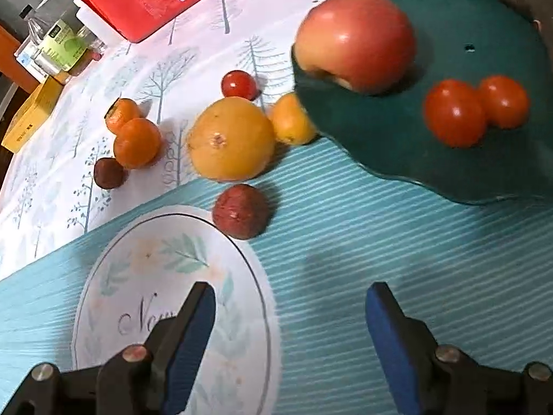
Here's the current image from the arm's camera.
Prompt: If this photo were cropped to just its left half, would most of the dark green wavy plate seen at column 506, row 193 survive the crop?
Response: no

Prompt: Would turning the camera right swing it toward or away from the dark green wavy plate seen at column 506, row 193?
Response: toward

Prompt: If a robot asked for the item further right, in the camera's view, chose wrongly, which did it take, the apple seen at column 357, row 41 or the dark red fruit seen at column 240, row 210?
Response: the dark red fruit

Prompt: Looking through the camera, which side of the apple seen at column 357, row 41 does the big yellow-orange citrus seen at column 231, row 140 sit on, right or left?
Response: left

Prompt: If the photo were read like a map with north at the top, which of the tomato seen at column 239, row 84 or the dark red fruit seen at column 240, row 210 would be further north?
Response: the tomato

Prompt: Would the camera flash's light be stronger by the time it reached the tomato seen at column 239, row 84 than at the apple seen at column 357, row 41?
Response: no

